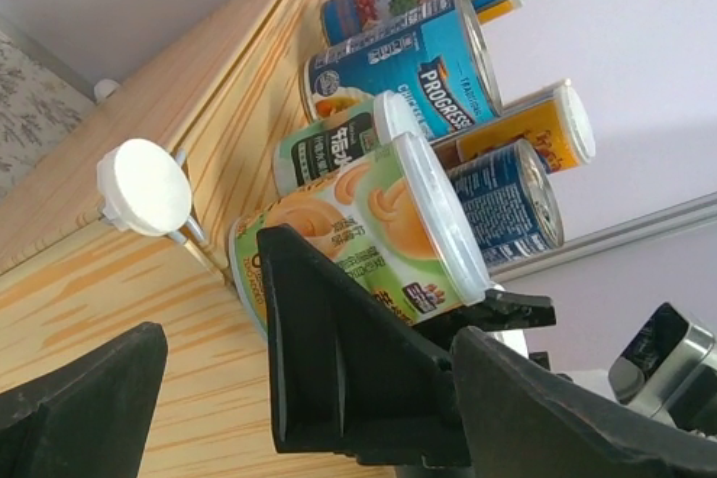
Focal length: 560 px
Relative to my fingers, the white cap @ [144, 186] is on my left.
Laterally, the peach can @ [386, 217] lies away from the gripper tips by 3 cm right.
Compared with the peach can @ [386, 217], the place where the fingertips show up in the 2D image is lower.
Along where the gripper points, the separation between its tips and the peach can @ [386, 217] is 6 cm.
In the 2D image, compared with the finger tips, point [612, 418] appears lower.
